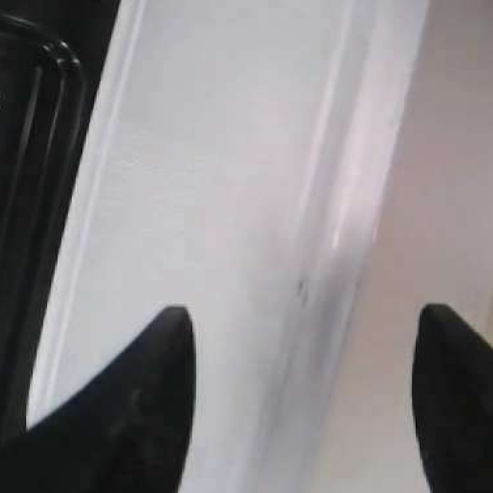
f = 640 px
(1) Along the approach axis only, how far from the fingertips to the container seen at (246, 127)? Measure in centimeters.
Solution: 5.8 cm.
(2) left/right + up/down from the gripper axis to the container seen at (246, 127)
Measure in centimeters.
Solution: Left by 1.4 cm, up by 2.7 cm.
